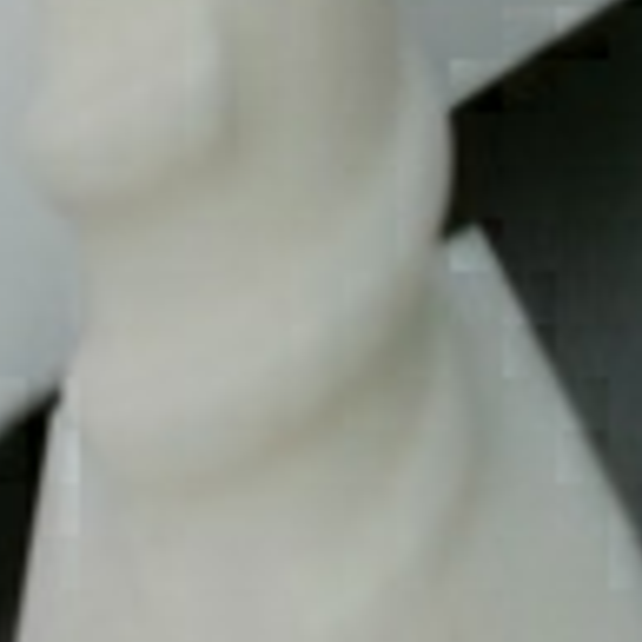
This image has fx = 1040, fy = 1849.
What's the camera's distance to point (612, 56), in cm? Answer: 10.2 cm.
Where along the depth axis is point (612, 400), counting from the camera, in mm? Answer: It's 108 mm away.
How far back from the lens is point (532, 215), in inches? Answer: 4.0 in.
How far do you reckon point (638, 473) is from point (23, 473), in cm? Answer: Roughly 6.2 cm in a straight line.
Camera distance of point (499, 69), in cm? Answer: Close to 9.6 cm.
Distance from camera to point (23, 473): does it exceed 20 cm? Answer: No.
